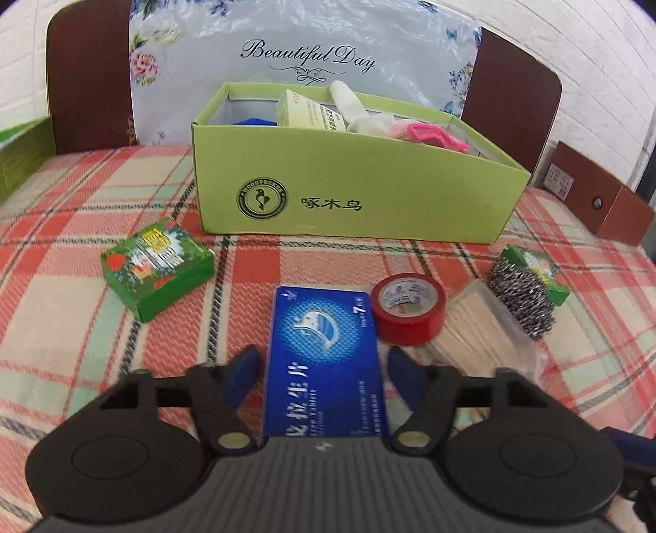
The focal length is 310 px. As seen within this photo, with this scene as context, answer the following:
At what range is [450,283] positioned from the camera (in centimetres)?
22.3

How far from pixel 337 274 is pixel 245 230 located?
0.249 ft

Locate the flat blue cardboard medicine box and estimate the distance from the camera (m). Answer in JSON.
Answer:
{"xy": [326, 353], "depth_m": 0.145}

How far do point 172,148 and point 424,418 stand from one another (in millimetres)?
398

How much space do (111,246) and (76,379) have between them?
4.47 inches

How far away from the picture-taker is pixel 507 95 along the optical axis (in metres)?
0.355

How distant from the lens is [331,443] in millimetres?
61

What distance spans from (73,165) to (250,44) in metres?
0.282

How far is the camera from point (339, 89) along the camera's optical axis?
271mm

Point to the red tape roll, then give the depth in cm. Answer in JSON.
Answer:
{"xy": [408, 308], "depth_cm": 16.9}

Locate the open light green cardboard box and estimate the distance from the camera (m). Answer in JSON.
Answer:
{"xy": [353, 197], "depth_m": 0.214}

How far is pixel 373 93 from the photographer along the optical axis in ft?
1.154

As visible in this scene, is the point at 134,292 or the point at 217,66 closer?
the point at 134,292

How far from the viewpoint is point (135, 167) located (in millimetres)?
285

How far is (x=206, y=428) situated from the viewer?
0.063 metres

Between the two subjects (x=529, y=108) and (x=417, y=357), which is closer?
(x=417, y=357)

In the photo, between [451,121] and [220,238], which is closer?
[220,238]

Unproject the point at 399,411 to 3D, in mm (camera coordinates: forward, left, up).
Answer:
(145, -39, -69)

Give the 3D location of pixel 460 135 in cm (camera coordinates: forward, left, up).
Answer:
(30.4, -16.0, 16.7)

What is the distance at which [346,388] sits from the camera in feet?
0.434
